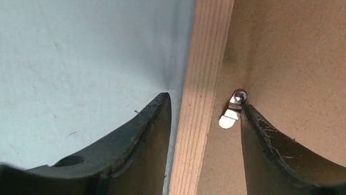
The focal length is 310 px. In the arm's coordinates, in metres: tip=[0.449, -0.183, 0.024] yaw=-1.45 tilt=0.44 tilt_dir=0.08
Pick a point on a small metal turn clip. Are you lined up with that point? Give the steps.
Small metal turn clip: at (232, 114)
Spot straight below the gripper: (204, 111)
Offset right in the image ≈ 0.015 m
Offset up in the image ≈ -0.005 m
Image right, in the arm's axes = (cos(yaw), sin(yaw)) = (cos(-1.45), sin(-1.45)) = (0.121, -0.993)
Image up, in the arm's axes = (-sin(yaw), cos(yaw)) = (0.993, 0.121)
Move = offset right · image right + offset up · image up = 0.015 · (0.121, -0.993) + (-0.005) · (0.993, 0.121) = (-0.003, -0.015) m
New position = tip + move = (0.449, -0.183) + (-0.003, -0.015) = (0.446, -0.198) m
Distance to move = √((-0.003)² + (-0.015)²) = 0.015 m
Lined up (within 0.02 m)? 0.015 < 0.02, so yes
